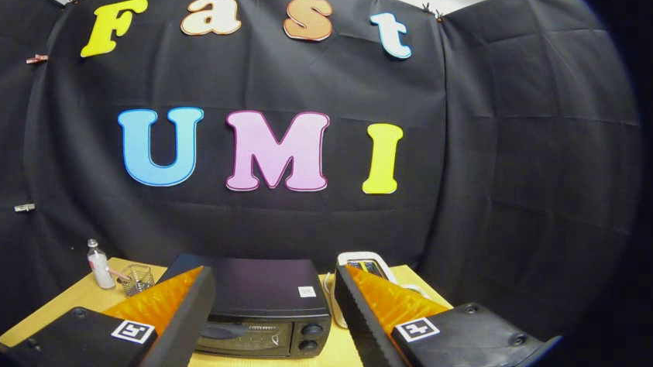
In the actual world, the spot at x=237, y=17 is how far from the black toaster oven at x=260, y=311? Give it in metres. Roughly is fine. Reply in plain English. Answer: Roughly 1.08 m in a straight line.
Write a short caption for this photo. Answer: A gripper faces a black toaster oven on a wooden table, with colorful letters on a black curtain behind it.
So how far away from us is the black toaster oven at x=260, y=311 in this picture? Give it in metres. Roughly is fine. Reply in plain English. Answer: 0.39 m, roughly.
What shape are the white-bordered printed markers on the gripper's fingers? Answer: Roughly square
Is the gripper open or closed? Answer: The gripper is open, with a wide gap between its two fingers.
